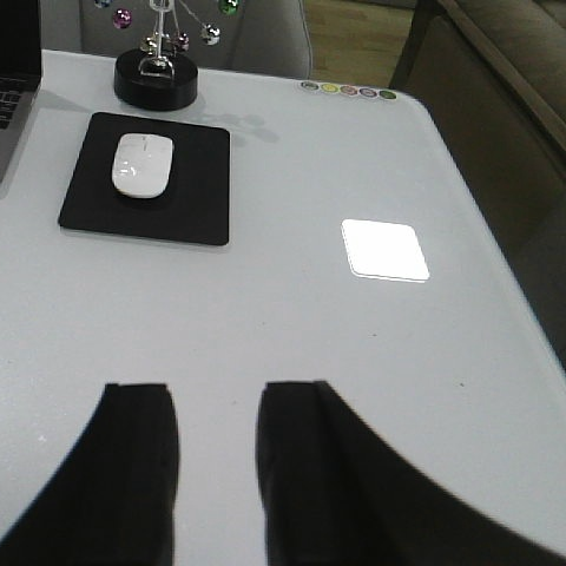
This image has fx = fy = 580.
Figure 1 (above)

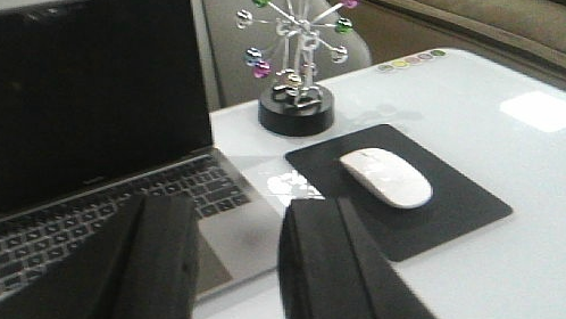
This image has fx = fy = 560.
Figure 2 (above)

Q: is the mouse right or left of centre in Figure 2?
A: right
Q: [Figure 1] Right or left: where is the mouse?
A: left
